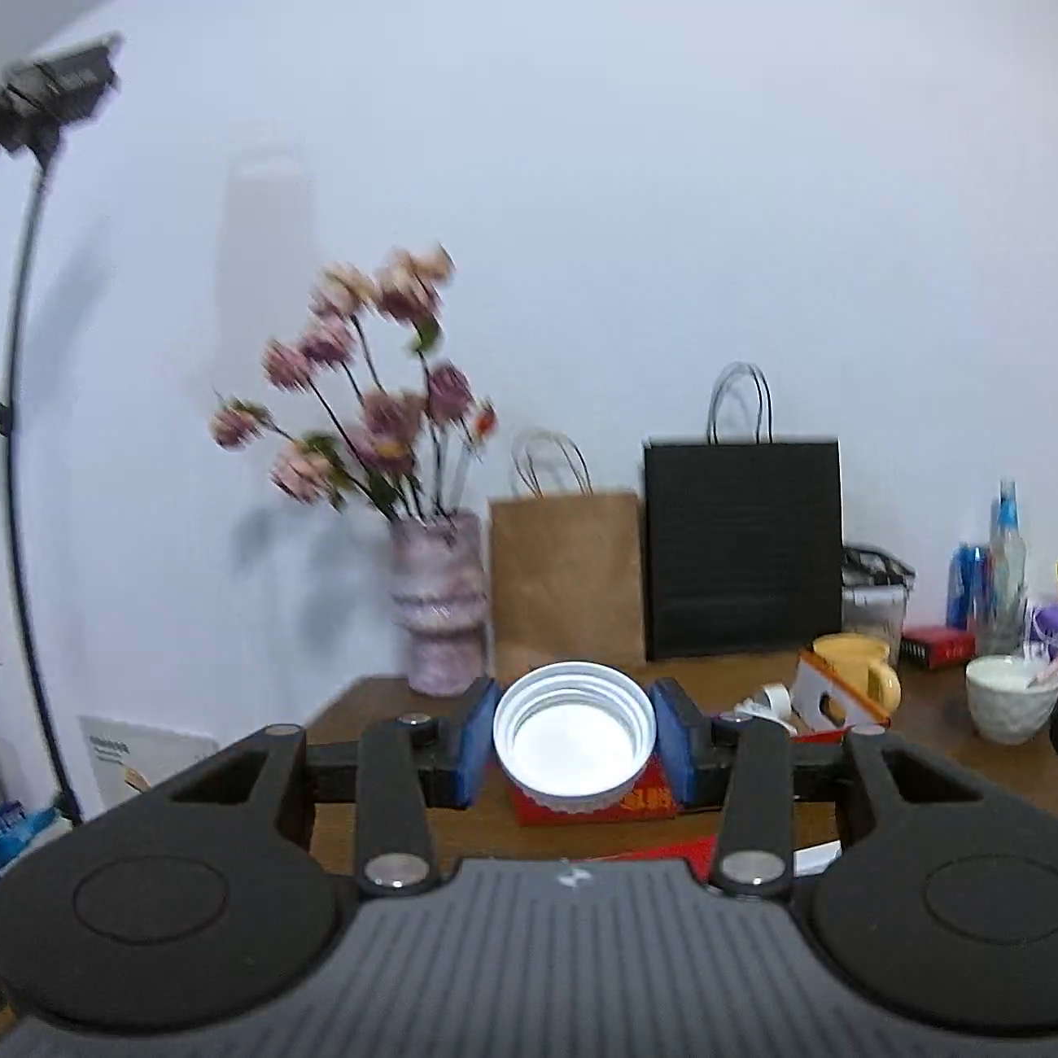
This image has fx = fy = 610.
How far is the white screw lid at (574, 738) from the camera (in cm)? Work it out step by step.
Actual span ≈ 3.4 cm
Opposite edges: (574, 662), (574, 806)
Span in the image = 806 - 662 = 144 px
Distance from the camera = focal length × actual span / span in the image = 610 × 3.4 / 144 = 14.4 cm
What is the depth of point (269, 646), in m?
0.923
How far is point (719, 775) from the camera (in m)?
0.099
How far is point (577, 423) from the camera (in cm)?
85.5
